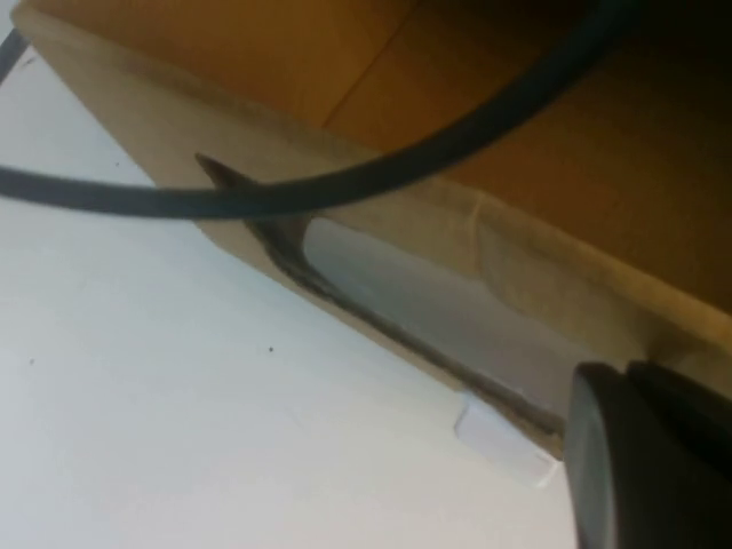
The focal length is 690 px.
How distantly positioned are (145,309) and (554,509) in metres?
0.287

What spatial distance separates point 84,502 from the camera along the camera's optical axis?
16.54 inches

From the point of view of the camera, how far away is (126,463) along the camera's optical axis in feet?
1.393

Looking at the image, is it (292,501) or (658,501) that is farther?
(292,501)

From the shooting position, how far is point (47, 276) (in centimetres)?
50.3

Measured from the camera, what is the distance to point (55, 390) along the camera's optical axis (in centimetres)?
45.9

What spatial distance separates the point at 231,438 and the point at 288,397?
4.2cm

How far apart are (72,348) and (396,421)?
230mm

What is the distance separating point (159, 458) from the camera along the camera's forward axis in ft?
1.381

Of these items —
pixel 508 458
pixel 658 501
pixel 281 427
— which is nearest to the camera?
pixel 658 501

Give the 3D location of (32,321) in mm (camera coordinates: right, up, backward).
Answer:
(-227, -28, -488)

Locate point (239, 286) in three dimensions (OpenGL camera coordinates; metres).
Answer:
(-0.078, -0.003, -0.461)

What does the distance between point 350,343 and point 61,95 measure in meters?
0.349

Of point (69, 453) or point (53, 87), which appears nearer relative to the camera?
point (69, 453)

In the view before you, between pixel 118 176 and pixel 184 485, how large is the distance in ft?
0.806

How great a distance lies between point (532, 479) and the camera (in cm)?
36.6

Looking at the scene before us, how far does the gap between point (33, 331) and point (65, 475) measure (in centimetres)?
11.0

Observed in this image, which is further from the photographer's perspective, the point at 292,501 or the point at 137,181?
the point at 137,181

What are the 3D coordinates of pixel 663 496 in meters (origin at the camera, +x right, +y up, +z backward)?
(0.028, -0.020, -0.064)

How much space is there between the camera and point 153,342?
1.501ft

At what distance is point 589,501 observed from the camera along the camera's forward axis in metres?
0.105

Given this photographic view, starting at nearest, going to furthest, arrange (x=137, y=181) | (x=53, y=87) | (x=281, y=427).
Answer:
(x=281, y=427)
(x=137, y=181)
(x=53, y=87)

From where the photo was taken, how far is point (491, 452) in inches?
14.84
